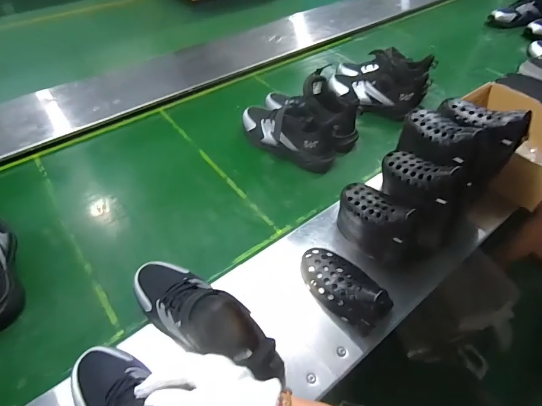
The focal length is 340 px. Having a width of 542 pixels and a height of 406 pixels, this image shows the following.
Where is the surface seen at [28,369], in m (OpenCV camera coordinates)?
(-0.365, 0.251, 0.488)

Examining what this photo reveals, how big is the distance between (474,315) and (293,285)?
2.162ft

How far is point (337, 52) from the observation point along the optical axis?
119.0 centimetres

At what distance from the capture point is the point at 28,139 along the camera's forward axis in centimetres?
109.0

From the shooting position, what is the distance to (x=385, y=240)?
541 millimetres

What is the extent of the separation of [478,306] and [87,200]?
3.417 ft

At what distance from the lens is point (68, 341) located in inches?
20.54

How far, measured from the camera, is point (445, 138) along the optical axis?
0.562 meters

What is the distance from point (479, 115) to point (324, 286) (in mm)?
403

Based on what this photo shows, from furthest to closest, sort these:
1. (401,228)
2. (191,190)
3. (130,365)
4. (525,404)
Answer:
(525,404) → (191,190) → (401,228) → (130,365)

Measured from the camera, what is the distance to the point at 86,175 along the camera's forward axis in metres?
0.752

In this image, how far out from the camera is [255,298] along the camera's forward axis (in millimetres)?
575

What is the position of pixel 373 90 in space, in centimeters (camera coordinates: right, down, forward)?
(27.3, -30.1, 91.9)

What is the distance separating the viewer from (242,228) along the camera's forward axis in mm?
684

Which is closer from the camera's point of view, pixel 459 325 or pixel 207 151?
pixel 207 151

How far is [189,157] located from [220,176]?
0.102m

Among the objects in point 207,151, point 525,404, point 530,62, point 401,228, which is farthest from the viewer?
point 525,404

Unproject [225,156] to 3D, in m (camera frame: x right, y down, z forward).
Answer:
(-0.111, -0.113, 0.815)

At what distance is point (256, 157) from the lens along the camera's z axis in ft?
2.688

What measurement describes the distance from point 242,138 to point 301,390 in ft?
1.922

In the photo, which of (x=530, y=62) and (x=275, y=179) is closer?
(x=275, y=179)

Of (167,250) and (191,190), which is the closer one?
(167,250)

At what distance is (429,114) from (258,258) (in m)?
0.396
